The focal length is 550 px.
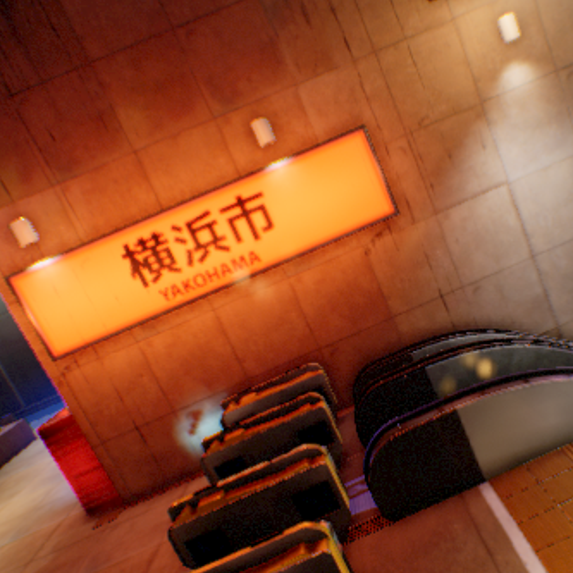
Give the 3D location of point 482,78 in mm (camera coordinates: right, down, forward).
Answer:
(3575, -3747, 9786)

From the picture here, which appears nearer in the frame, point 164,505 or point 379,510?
point 379,510

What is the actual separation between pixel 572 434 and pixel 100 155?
877 cm

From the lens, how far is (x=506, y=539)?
506cm

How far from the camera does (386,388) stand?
8.09 metres

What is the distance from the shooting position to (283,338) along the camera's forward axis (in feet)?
34.8

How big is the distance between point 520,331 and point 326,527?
707 cm

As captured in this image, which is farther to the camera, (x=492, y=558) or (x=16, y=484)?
(x=16, y=484)

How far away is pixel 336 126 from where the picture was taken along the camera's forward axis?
10.1m

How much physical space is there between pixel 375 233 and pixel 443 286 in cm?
165

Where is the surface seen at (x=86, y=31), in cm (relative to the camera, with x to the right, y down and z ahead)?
(-315, -414, 1013)

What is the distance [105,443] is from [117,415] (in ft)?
1.98

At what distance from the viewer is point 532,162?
390 inches

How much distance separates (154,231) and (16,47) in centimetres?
357

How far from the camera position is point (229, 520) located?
253 inches

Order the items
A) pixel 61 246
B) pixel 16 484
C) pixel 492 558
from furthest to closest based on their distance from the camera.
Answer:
pixel 16 484
pixel 61 246
pixel 492 558

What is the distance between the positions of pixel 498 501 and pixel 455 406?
3.77 ft

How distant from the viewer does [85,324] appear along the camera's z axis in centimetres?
1056

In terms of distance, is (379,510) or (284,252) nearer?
(379,510)

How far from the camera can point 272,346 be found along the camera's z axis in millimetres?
10622

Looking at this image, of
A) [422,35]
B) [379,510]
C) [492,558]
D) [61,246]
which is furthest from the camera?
[61,246]

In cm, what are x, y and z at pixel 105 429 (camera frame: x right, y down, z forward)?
(-333, 275, 1101)

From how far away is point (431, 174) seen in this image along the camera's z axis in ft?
33.0
